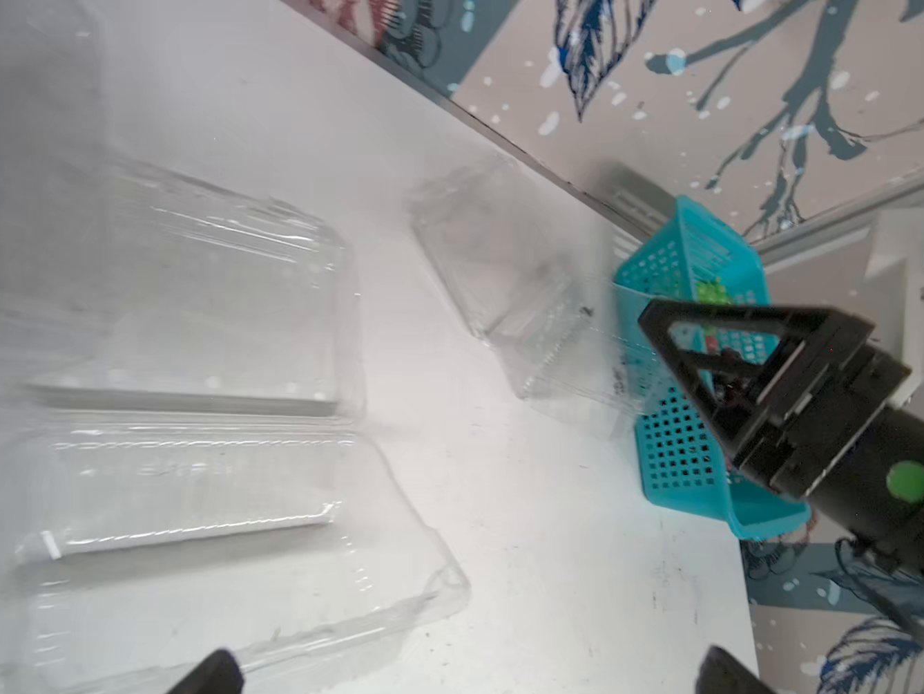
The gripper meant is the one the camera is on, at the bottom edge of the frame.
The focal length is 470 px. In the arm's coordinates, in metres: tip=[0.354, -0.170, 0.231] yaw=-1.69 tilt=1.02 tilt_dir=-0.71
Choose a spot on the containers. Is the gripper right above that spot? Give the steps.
Containers: at (178, 504)
Going straight down, the gripper lands at: (198, 610)
Offset right in the image: about -0.018 m
Offset up in the image: about 0.049 m
Image right, in the arm's axes = (cos(yaw), sin(yaw)) = (cos(-1.69), sin(-1.69)) = (-0.119, -0.993)
Image up, in the arm's axes = (-sin(yaw), cos(yaw)) = (0.993, -0.119)
Move = offset right * image right + offset up * image up = -0.018 * (-0.119, -0.993) + 0.049 * (0.993, -0.119) = (0.051, 0.012) m
Target = tip + move = (0.354, -0.170) + (0.051, 0.012) = (0.405, -0.158) m
Length of the move = sqrt(0.051^2 + 0.012^2) = 0.052 m
Lined up (within 0.02 m)? 0.052 >= 0.02, so no
